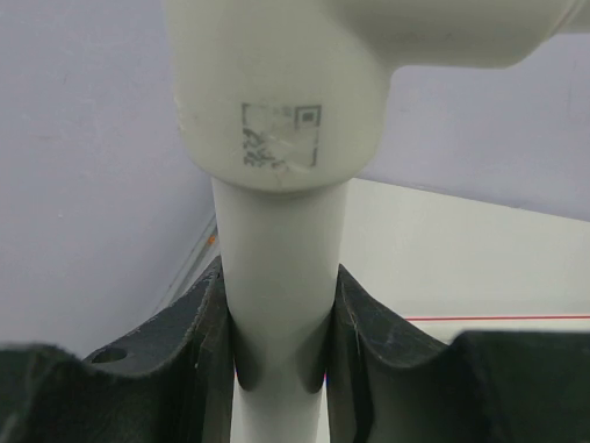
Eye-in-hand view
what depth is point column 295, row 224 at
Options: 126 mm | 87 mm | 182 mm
87 mm
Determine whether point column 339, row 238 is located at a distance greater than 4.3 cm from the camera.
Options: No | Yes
Yes
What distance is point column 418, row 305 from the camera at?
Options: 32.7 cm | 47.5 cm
47.5 cm
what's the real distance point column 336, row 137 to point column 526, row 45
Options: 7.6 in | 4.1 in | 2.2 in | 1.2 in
1.2 in
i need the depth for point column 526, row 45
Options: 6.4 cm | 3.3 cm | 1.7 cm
6.4 cm
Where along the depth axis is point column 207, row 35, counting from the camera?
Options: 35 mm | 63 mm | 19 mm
63 mm
